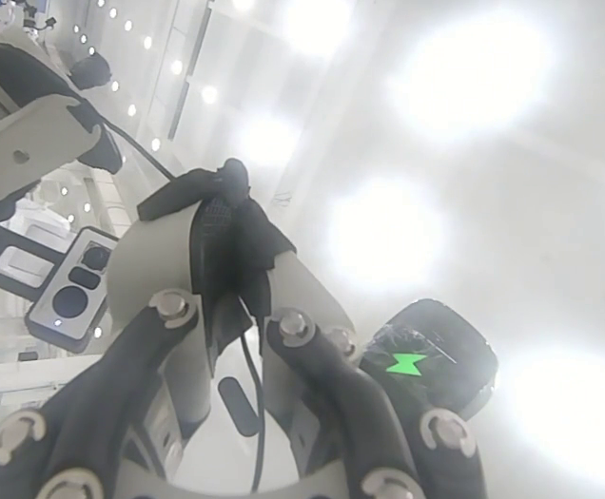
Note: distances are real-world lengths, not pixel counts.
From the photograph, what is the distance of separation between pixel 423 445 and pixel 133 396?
0.171 ft

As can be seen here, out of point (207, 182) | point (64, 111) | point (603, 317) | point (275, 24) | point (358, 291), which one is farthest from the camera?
point (275, 24)

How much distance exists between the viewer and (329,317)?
10.3 centimetres

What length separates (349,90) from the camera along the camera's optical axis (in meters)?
3.18

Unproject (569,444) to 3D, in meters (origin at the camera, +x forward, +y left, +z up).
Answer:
(2.193, -1.167, -0.859)

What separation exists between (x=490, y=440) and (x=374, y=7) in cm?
284.8

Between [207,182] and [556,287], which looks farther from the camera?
[556,287]

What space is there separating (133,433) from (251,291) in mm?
52

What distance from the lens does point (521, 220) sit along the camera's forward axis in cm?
252.1

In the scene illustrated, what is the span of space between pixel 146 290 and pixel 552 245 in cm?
265.4

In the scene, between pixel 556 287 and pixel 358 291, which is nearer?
pixel 556 287

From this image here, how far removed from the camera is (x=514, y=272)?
101.72 inches

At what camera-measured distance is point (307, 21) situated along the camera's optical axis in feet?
11.29

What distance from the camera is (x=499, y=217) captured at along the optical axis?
8.530 ft

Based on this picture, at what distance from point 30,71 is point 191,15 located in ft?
19.34

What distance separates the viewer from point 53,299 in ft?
0.68

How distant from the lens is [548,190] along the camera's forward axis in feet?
7.87

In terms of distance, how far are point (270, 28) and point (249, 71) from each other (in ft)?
1.61

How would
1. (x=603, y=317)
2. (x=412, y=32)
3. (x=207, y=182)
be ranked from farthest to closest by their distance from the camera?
(x=412, y=32) > (x=603, y=317) > (x=207, y=182)

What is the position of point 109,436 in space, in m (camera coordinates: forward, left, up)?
(0.069, 0.033, -0.031)

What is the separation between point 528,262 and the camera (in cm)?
253.0

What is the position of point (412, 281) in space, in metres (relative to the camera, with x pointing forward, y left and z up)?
(2.953, -0.688, -0.192)

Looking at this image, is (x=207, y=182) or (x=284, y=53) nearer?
(x=207, y=182)
